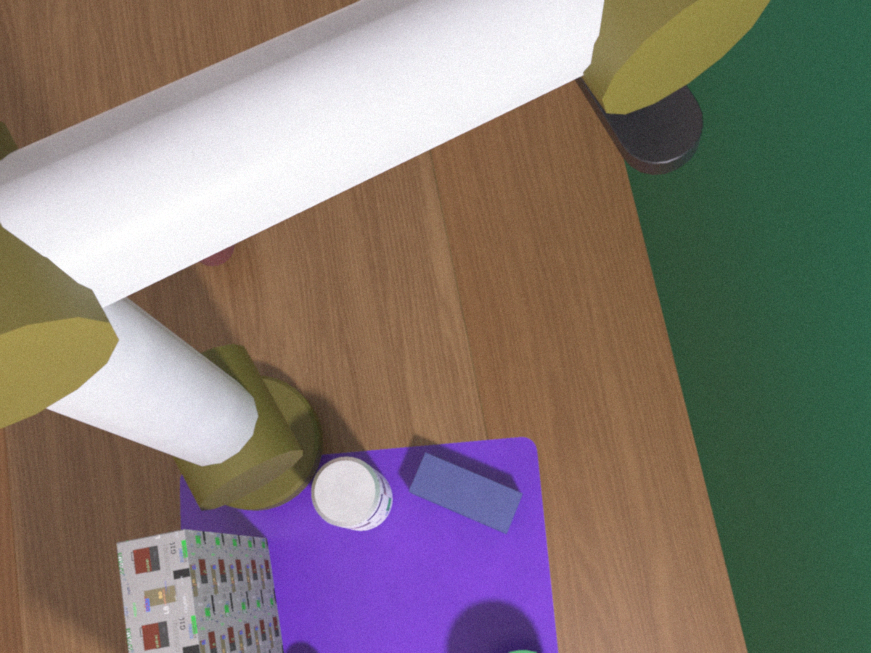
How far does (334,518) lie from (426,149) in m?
0.507

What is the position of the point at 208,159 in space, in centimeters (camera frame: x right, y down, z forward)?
(-10.4, -7.7, 46.1)

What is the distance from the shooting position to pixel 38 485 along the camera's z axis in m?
1.096

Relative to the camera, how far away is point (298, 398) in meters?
1.063

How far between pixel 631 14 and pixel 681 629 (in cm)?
138.2

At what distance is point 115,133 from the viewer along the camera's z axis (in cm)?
45.8

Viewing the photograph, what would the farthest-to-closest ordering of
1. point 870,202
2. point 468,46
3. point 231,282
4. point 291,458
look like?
point 231,282
point 291,458
point 870,202
point 468,46

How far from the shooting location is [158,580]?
2.553 feet

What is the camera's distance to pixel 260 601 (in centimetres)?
98.4

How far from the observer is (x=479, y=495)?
3.366 ft

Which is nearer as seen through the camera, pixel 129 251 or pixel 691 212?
pixel 129 251

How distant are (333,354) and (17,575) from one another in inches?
16.17

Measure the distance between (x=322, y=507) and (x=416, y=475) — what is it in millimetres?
124

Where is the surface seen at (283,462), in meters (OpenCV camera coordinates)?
(-0.143, 0.128, 0.941)

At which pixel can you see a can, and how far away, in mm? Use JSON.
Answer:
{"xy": [351, 494], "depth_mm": 950}

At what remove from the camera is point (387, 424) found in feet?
3.564

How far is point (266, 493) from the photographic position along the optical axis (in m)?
1.042

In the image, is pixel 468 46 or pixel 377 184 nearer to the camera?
pixel 468 46
